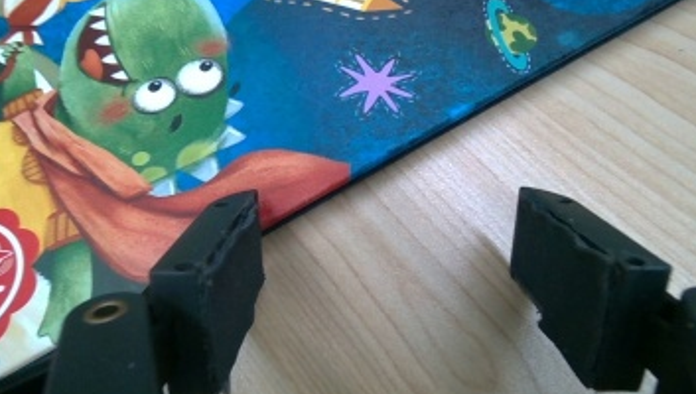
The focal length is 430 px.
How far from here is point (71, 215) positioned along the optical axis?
0.097 meters

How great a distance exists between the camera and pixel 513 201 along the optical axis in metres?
0.115

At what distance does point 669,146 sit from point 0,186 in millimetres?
176

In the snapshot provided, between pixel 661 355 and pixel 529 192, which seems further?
pixel 529 192

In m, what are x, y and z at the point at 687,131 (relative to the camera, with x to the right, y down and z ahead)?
(0.100, -0.020, 0.124)

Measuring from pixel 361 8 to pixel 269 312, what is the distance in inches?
3.73

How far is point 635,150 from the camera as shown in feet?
0.399

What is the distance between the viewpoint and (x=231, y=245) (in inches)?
2.82

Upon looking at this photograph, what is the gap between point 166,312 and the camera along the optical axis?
62 millimetres

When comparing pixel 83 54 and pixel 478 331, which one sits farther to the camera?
pixel 83 54

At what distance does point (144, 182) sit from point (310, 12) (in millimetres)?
73

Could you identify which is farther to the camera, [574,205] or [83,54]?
[83,54]

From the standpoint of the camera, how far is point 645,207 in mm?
114

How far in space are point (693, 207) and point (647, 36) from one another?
0.204 feet

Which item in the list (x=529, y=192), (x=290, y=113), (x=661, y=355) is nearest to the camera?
(x=661, y=355)

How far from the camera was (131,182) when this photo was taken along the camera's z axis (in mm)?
100

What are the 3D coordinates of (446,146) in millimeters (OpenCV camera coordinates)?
(27, -14, 119)

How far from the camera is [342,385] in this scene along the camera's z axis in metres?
0.097

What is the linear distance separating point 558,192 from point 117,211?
11.2 centimetres

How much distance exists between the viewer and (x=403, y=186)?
0.117 m

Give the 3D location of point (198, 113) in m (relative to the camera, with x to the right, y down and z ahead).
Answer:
(-0.039, -0.022, 0.110)

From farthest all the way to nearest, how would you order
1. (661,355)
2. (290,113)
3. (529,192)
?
(290,113) > (529,192) > (661,355)
